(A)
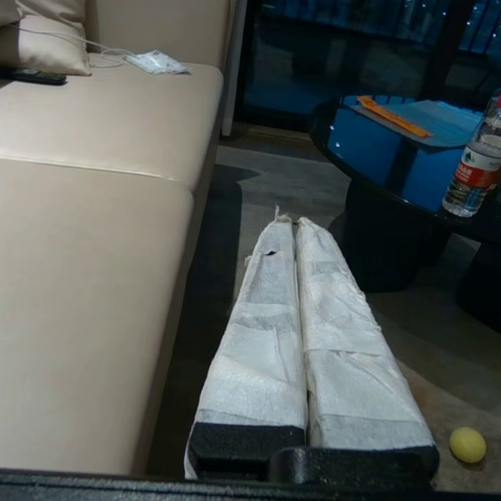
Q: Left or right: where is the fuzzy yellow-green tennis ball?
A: right
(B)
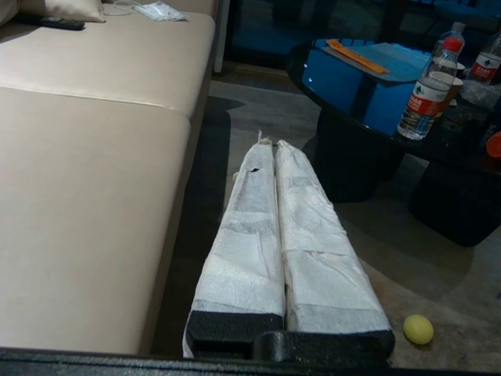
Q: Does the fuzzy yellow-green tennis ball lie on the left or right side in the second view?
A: right
